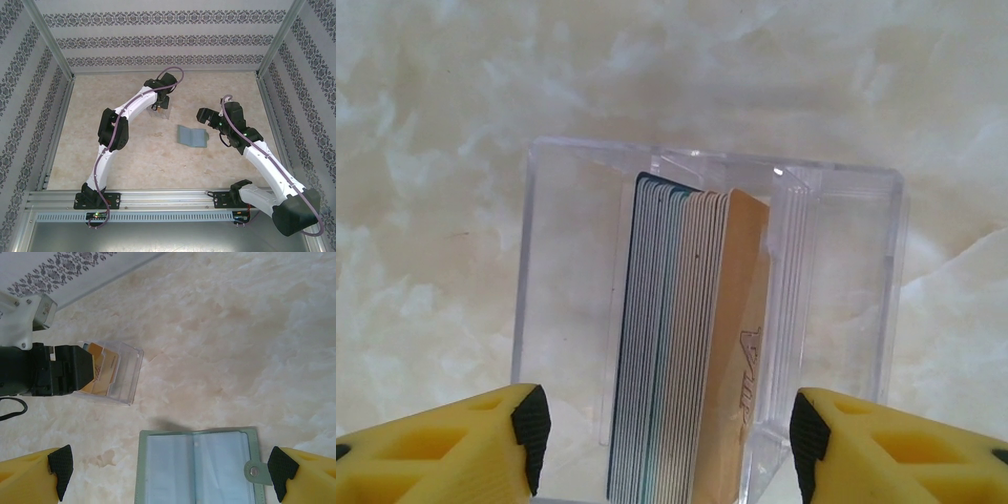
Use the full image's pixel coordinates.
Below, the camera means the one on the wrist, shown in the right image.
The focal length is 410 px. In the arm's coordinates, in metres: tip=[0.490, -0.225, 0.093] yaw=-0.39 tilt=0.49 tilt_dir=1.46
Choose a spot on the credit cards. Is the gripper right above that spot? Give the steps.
Credit cards: at (672, 346)
Where the gripper would land: (669, 405)
Gap right in the picture ≈ 0.000 m
Gap up in the picture ≈ 0.013 m
Picture right, in the arm's axes = (cos(yaw), sin(yaw)) = (cos(-0.39), sin(-0.39)) = (0.925, -0.380)
Picture up, in the arm's axes = (-sin(yaw), cos(yaw)) = (0.380, 0.925)
Move = gap right × picture right + gap up × picture up = 0.000 × (0.925, -0.380) + 0.013 × (0.380, 0.925) = (0.005, 0.012) m
Goal = tip + move = (0.490, -0.225) + (0.005, 0.012) = (0.495, -0.213) m
Distance to move = √(0.005² + 0.012²) = 0.013 m
Lined up (within 0.02 m)? 0.013 < 0.02, so yes
